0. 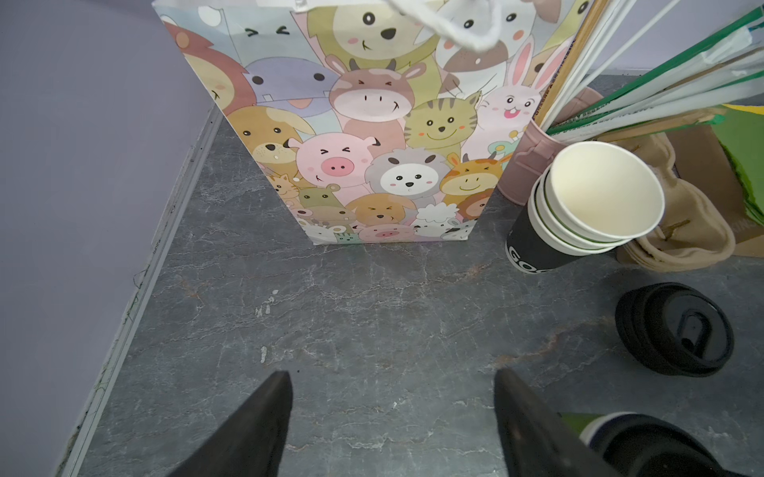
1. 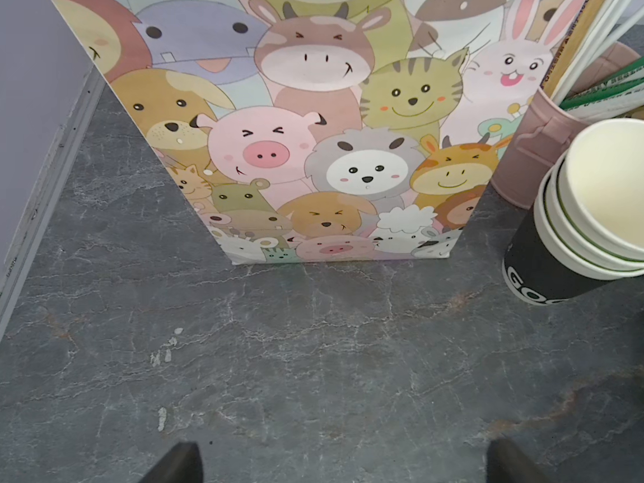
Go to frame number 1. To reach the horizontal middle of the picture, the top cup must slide left.
